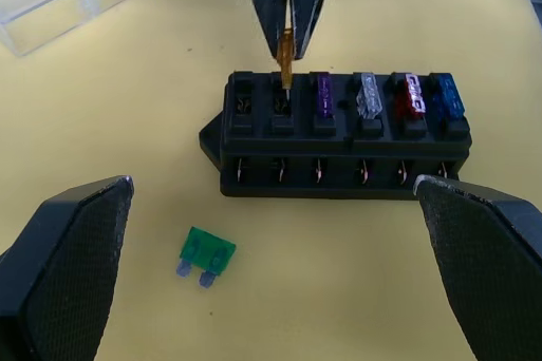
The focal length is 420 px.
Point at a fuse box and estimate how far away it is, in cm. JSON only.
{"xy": [347, 143], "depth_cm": 16.0}
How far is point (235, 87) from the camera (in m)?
0.170
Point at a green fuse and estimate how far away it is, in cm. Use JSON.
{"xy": [207, 257], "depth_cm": 15.5}
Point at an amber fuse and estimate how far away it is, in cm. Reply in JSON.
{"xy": [285, 59], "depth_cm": 14.1}
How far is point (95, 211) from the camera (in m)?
0.079
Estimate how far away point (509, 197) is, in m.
0.076
